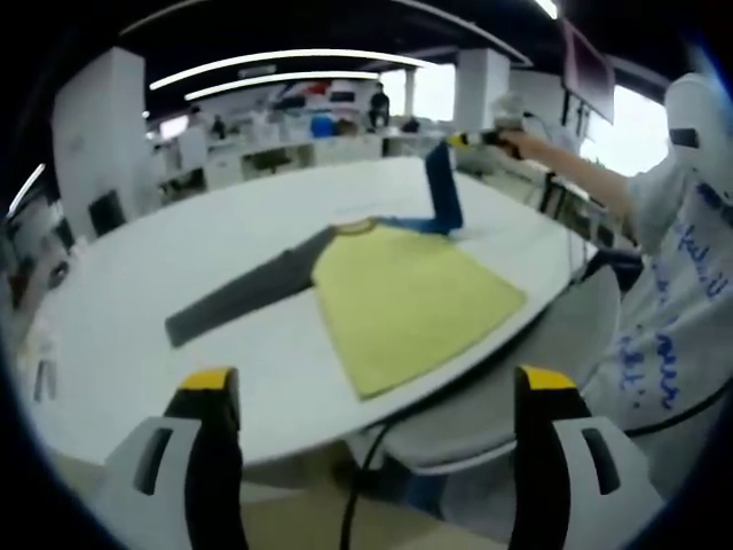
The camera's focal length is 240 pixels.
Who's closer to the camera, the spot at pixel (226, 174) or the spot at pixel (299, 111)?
The spot at pixel (226, 174).
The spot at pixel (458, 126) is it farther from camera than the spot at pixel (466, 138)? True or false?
True.
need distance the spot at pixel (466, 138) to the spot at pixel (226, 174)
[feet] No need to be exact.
Roughly 8 ft.
